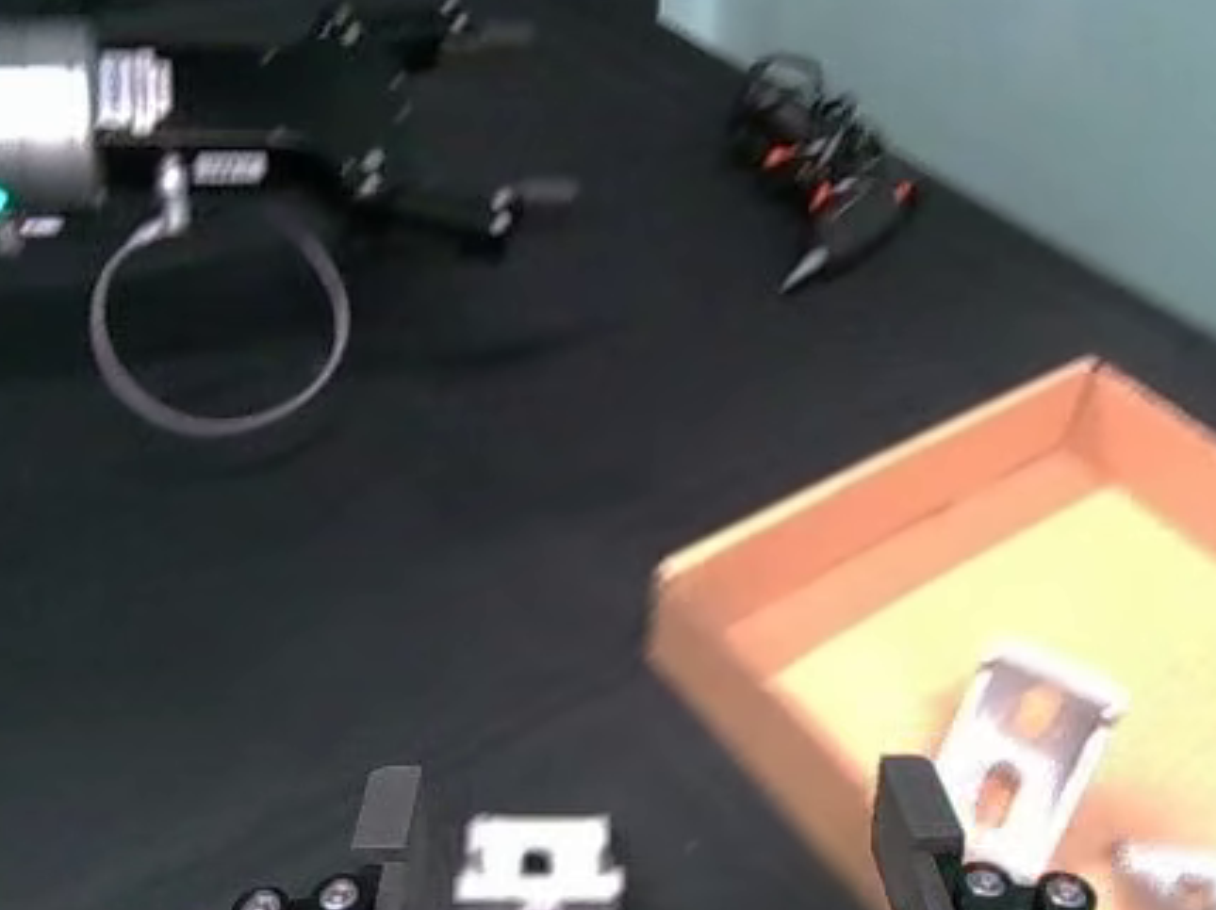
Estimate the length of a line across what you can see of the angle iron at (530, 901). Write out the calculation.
Real span ~ 3.6 cm
Opposite edges: (453, 901), (620, 901)
Apparent span = 620 - 453 = 167 px
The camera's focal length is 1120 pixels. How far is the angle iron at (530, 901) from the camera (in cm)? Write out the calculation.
Distance from the camera = focal length * real span / apparent span = 1120 * 3.6 / 167 = 24.1 cm
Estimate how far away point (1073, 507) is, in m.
0.403
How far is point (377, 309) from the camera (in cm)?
47.7
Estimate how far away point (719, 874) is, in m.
0.288
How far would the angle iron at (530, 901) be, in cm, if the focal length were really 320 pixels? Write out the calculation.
Distance from the camera = focal length * real span / apparent span = 320 * 3.6 / 167 = 6.9 cm
